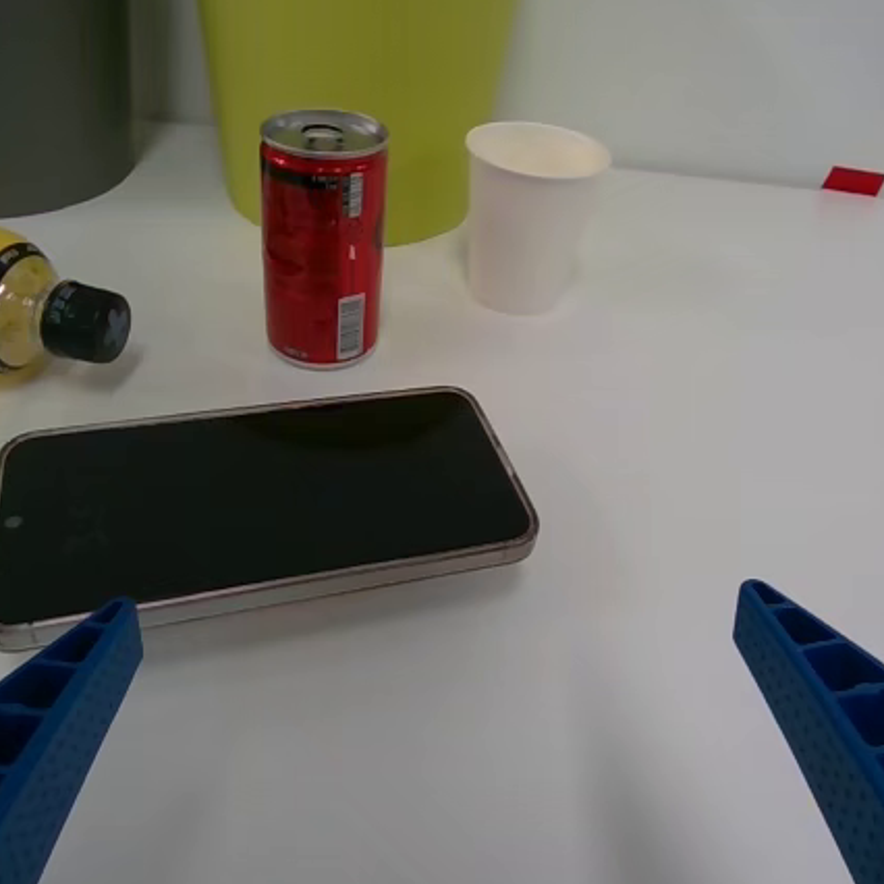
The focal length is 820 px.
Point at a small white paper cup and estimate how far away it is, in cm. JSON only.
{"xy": [530, 212], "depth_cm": 38.6}
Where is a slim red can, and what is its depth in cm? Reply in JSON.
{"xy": [324, 241], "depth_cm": 33.1}
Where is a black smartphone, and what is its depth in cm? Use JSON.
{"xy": [252, 501], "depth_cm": 25.4}
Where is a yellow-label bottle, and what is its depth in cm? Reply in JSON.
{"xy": [17, 306], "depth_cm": 31.8}
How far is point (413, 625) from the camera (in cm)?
26.8
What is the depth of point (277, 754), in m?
0.229
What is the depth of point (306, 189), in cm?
31.7
